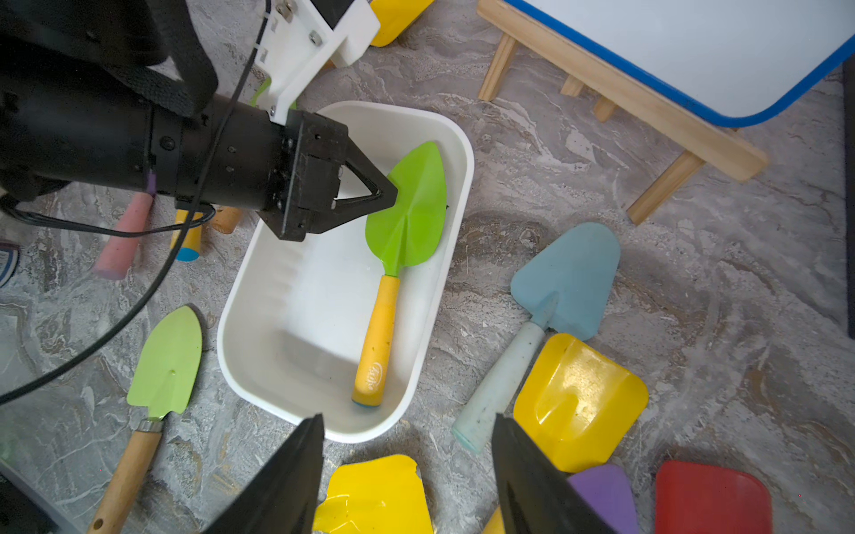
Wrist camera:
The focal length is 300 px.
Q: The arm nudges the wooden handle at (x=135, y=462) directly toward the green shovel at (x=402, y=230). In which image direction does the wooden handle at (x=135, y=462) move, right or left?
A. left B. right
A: B
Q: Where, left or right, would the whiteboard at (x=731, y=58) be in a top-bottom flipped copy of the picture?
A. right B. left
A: A
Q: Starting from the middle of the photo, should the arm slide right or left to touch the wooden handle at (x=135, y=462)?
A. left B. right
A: A
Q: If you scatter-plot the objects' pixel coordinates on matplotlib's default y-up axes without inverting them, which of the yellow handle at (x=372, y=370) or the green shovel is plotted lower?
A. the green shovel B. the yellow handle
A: A
